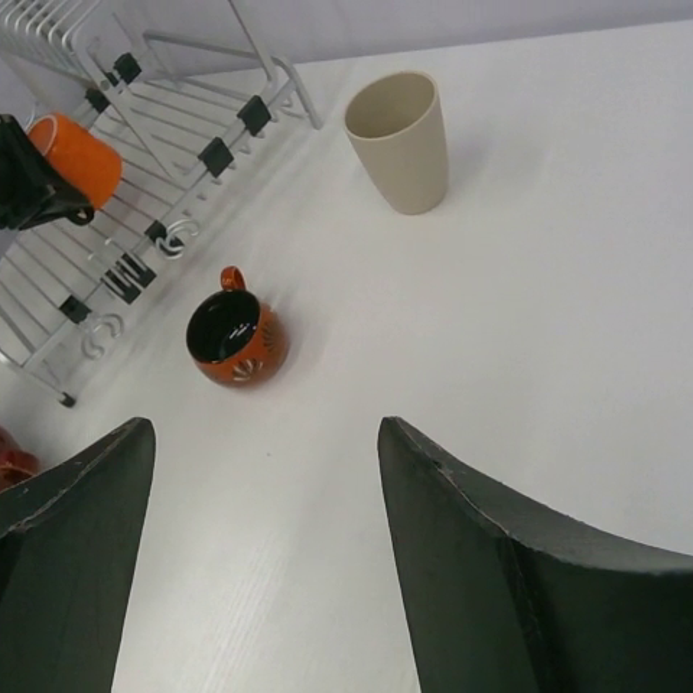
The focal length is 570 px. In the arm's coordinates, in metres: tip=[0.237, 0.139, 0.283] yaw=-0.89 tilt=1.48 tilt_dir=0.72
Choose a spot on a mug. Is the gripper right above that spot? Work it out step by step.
Mug: pixel (238, 354)
Where the gripper would land: (448, 603)
Error right in the image ~ -0.123 m
Error up in the image ~ 0.186 m
Image right, in the arm's axes = (cos(yaw), sin(yaw)) = (cos(-0.89), sin(-0.89)) = (0.629, -0.777)
Image up, in the arm's axes = (-sin(yaw), cos(yaw)) = (0.777, 0.629)
Move = error right * image right + error up * image up = -0.123 * (0.629, -0.777) + 0.186 * (0.777, 0.629) = (0.067, 0.213) m
Target = tip + move = (0.237, 0.139) + (0.067, 0.213) = (0.304, 0.352) m
Length of the move = sqrt(0.067**2 + 0.213**2) = 0.223 m
Lined up (within 0.02 m)? 0.223 >= 0.02, so no
